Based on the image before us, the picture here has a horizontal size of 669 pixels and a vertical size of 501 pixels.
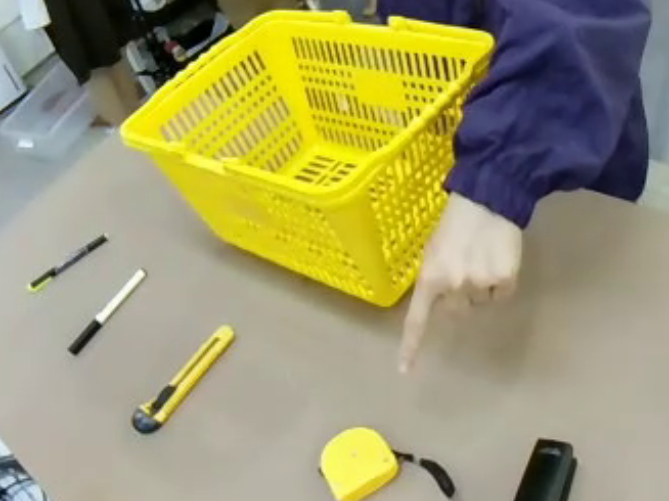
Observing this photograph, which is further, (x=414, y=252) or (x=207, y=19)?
(x=207, y=19)

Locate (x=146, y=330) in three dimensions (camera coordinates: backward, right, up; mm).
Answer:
(-838, -219, -90)

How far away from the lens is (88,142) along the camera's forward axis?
10.771ft

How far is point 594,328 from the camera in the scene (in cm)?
63.5

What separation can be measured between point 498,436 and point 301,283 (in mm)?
297

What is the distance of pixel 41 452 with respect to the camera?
0.75 metres

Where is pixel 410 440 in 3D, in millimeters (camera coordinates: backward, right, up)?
(-618, 64, -163)

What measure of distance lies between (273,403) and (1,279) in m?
0.56

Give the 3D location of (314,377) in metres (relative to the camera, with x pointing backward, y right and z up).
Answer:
(-0.705, -0.020, -0.121)

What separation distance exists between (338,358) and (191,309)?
0.21 m

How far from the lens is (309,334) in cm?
74.8

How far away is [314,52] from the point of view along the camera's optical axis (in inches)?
34.07

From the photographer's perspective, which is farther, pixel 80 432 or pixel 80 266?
pixel 80 266

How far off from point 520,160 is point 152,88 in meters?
3.14

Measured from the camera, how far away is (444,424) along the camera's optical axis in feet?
2.03

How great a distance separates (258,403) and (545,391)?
0.893 feet

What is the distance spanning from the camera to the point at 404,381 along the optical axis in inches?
26.25

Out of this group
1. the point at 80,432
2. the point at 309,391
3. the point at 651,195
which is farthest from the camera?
the point at 651,195

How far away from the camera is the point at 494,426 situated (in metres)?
0.60

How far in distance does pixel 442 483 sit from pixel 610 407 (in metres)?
0.15

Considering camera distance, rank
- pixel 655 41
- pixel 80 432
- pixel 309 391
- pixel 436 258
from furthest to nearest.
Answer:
pixel 655 41, pixel 80 432, pixel 309 391, pixel 436 258

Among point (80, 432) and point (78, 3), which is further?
point (78, 3)

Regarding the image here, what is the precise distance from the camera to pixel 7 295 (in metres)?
0.99
